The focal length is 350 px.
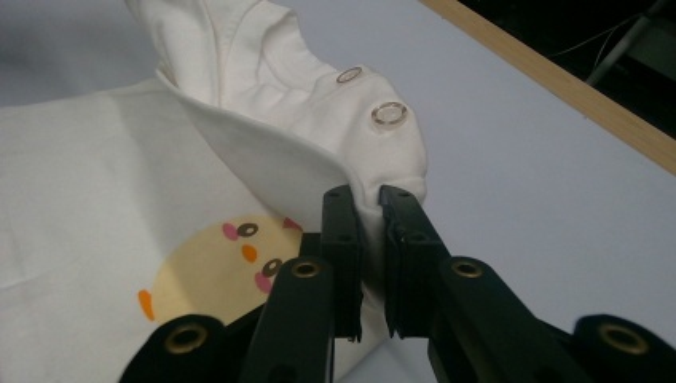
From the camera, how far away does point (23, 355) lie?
0.165m

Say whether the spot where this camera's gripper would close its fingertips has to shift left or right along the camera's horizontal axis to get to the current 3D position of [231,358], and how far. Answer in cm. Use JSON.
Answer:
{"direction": "left", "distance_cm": 2.7}

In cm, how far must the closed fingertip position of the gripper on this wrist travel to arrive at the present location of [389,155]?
2.9

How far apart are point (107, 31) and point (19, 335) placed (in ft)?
0.900

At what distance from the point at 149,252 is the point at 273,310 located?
0.576ft

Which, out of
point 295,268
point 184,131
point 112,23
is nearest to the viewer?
point 295,268

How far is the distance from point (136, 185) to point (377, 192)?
0.587 ft

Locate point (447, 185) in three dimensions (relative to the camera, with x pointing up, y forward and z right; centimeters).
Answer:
(0.4, 26.2, 8.3)

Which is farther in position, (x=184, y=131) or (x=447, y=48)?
(x=447, y=48)

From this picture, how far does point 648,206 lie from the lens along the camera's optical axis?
0.285 metres

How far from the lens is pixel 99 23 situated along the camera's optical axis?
1.071ft

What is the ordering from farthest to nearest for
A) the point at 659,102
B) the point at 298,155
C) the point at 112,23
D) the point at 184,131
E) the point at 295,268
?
1. the point at 659,102
2. the point at 112,23
3. the point at 184,131
4. the point at 298,155
5. the point at 295,268

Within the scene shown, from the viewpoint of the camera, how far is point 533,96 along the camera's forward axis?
0.355 m

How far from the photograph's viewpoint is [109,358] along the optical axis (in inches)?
6.63

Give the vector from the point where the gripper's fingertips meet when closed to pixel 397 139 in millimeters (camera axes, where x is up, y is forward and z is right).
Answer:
(26, 21, 14)

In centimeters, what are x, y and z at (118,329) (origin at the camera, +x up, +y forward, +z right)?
(-7.1, 17.7, -11.2)

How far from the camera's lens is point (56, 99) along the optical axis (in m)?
0.263

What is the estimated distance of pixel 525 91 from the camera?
35.8 centimetres

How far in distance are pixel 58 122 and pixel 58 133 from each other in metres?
0.011

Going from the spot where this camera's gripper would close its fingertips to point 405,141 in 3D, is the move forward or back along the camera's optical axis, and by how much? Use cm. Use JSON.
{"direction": "forward", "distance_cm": 2.1}

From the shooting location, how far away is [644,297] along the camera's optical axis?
232 millimetres

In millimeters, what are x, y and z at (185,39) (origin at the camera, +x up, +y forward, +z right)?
(80, 182, -80)

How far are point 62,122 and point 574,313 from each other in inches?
14.54

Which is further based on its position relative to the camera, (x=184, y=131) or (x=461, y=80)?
(x=461, y=80)

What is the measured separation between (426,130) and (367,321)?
17.2 cm

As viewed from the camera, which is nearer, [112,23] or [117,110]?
[117,110]

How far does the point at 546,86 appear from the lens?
1.326 feet
